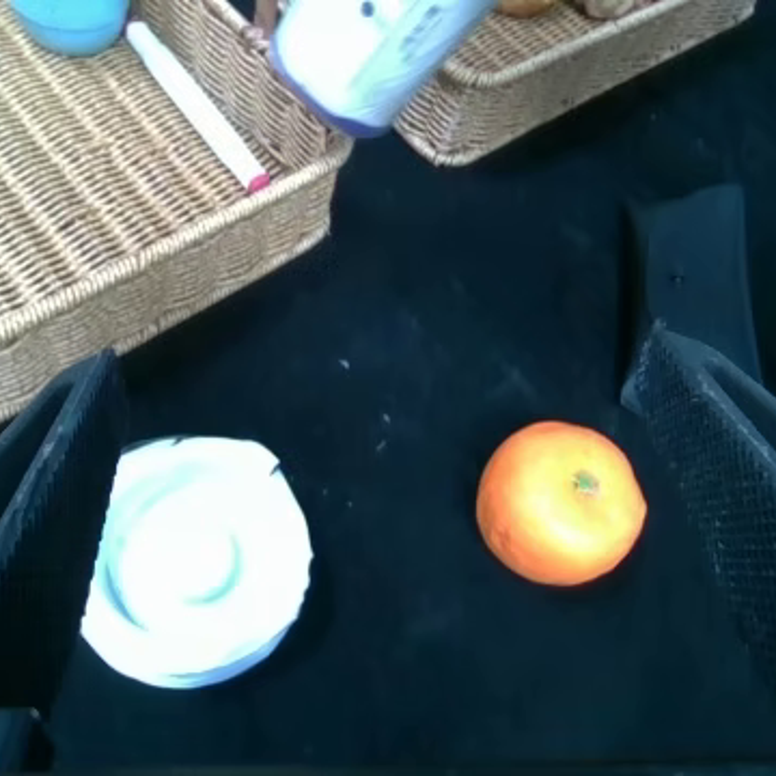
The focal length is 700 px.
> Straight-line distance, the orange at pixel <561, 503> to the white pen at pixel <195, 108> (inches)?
12.0
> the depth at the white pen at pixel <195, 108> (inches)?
16.4
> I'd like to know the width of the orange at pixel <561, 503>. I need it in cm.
7.3
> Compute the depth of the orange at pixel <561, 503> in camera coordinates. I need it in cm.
30.4
